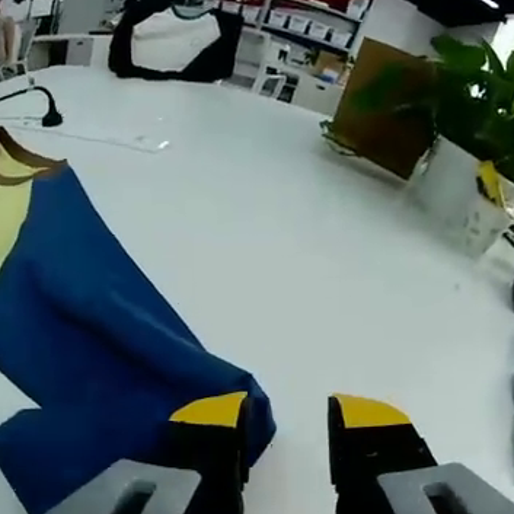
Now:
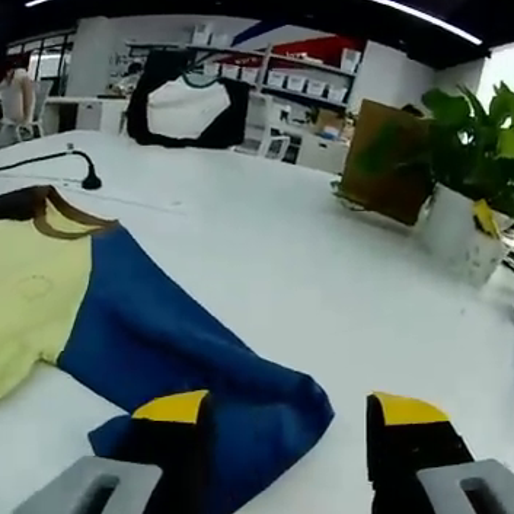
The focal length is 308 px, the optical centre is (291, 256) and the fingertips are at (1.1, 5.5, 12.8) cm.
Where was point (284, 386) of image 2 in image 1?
[221, 383]
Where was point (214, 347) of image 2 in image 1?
[146, 326]
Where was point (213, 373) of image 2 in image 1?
[140, 360]
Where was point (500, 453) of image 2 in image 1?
[469, 459]
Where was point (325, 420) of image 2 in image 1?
[268, 428]
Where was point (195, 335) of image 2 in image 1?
[126, 308]
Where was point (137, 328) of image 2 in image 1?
[58, 294]
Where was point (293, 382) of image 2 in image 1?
[231, 379]
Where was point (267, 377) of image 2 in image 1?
[202, 371]
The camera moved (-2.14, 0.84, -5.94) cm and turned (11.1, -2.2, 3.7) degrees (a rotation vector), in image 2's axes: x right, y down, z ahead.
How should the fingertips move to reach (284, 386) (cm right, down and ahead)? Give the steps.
Match in image 1: (221, 383)
Lens distortion: significant, but it mostly cancels in the depth
With the camera's turn undone = (221, 383) rotated by (-11.1, 2.2, -3.7) degrees = (238, 463)
Shift in y = 463 - 386 = 77 px
Pixels from centre = 463 - 256 = 207 px
Depth = (focal length · move down - pixels from centre · move ahead) / shift = (308 · 0.84 - 207 · (-5.94)) / 77 = (258.72 - (-1229.58)) / 77 = 1488.3 / 77 = 19.3 cm
Right of the camera ≈ -0.4 cm
Down from the camera ≈ 8.8 cm
From the fingertips = (right, down, depth) - fingertips = (-0.4, 8.8, 19.3) - (1.1, 5.5, 12.8) = (-1.5, 3.3, 6.5) cm
If I closed now, would that point be between the fingertips? no
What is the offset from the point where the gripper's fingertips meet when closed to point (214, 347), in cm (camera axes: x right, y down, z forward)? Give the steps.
Match in image 1: (146, 326)
Lens distortion: too large to triangulate
Depth by eye ≈ 20.6 cm
Right of the camera ≈ -5.4 cm
Down from the camera ≈ 6.4 cm
From the fingertips = (right, down, depth) - fingertips = (-5.4, 6.4, 20.6) - (1.1, 5.5, 12.8) = (-6.5, 0.9, 7.8) cm
If I closed now, would that point be between the fingertips? no
